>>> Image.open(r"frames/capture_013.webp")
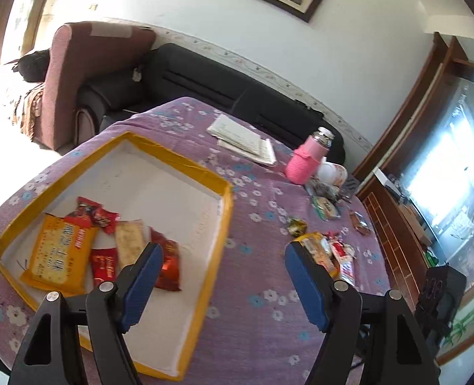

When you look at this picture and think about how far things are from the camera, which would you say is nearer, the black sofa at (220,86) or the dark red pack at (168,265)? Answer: the dark red pack
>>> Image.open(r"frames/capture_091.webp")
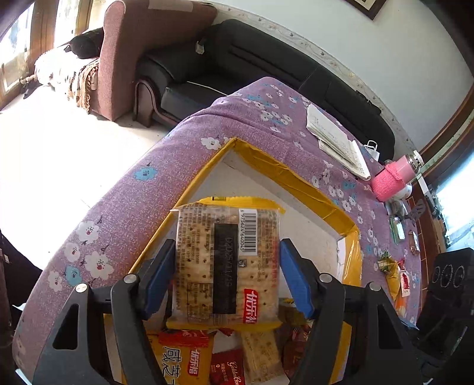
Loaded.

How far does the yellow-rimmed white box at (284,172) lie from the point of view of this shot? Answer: roughly 8.5 in
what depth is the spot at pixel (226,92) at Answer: roughly 40.6 in
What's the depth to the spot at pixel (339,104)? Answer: roughly 43.6 in
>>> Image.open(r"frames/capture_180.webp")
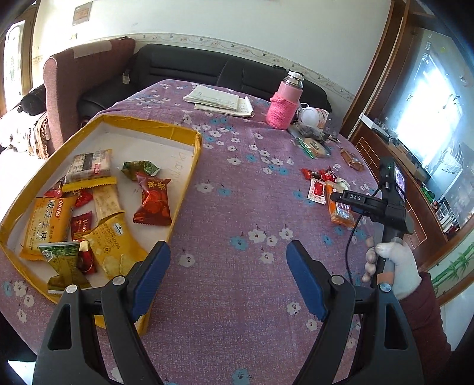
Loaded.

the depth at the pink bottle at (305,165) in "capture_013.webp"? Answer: roughly 22.5 in
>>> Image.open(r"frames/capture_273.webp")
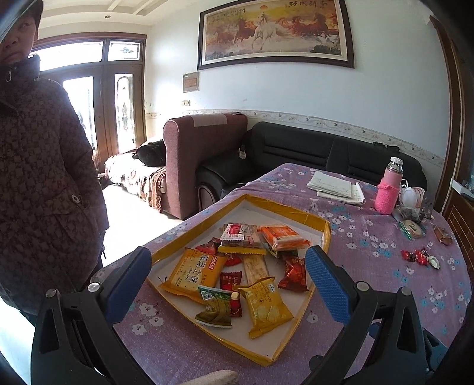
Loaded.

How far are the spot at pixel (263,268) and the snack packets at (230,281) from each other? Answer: roughly 2.4 in
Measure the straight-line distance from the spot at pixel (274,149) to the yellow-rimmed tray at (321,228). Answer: roughly 55.7 in
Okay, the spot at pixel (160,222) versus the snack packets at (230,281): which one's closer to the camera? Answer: the snack packets at (230,281)
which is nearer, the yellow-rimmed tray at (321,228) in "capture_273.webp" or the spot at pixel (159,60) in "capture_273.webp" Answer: the yellow-rimmed tray at (321,228) in "capture_273.webp"
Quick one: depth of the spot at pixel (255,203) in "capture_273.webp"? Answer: roughly 18.0 in
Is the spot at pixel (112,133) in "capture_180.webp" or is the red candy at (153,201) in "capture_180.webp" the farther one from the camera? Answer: the spot at pixel (112,133) in "capture_180.webp"
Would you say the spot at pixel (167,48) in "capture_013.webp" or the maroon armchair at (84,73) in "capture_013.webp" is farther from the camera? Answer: the spot at pixel (167,48) in "capture_013.webp"
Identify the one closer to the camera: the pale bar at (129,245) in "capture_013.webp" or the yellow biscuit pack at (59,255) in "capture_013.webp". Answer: the yellow biscuit pack
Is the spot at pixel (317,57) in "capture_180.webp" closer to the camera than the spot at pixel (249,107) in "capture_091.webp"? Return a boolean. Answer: false
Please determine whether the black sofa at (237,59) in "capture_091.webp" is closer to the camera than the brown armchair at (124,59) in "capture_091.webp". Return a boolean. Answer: false
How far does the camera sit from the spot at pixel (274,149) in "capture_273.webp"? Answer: roughly 65.9 in
